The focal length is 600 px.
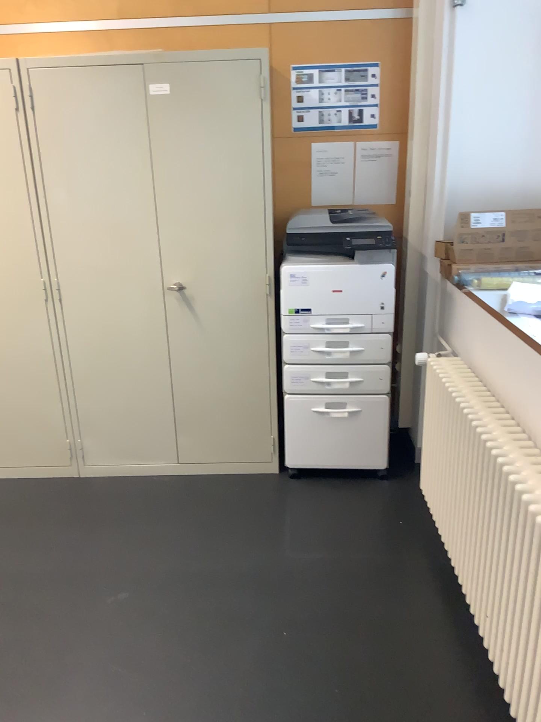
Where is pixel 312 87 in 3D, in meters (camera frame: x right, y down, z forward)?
(0.21, -1.27, 2.88)

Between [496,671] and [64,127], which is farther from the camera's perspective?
[64,127]

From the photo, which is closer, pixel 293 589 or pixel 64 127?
pixel 293 589

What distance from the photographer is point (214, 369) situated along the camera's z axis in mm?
2818

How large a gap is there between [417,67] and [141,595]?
2451 mm

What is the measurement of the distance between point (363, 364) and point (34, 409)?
1592 mm

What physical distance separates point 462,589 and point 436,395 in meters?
0.68

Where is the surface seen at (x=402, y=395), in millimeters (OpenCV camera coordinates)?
(692, 216, 3105)

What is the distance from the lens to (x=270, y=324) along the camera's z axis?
2.81 meters

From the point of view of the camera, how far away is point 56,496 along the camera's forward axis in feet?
9.23

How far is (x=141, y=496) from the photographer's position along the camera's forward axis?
2803 mm

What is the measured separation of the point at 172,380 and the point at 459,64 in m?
1.85

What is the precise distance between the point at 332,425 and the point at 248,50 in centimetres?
169

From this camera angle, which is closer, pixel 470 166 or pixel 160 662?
pixel 160 662

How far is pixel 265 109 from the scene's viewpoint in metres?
2.59

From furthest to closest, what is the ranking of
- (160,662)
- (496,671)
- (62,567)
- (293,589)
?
1. (62,567)
2. (293,589)
3. (160,662)
4. (496,671)

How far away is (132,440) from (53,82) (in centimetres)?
162

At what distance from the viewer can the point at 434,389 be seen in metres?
2.27

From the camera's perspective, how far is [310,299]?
263 centimetres

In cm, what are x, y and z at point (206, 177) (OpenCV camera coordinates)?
(-27, -74, 254)

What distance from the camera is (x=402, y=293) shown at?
9.73 feet

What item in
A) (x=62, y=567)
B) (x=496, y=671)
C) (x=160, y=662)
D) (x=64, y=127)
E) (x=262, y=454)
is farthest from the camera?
(x=262, y=454)

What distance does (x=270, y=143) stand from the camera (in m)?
2.96
